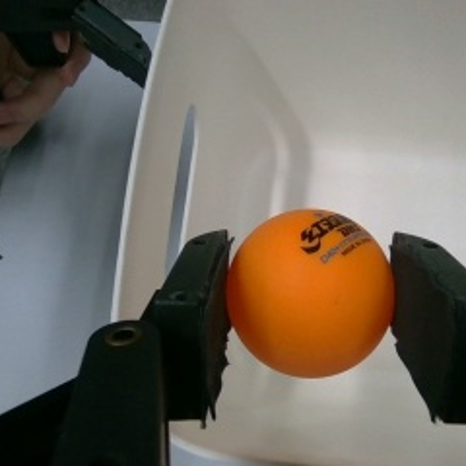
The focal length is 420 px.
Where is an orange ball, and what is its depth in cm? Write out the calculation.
Pixel: (309, 294)
Edges: (311, 208), (311, 377)
Size in the image = 377 − 208 = 169 px
Real size ≈ 3.2 cm
Distance = focal length × real size / size in the image = 420 × 3.2 / 169 = 8.0 cm
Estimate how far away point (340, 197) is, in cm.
28.4
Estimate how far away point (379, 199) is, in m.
0.283
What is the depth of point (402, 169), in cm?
28.8
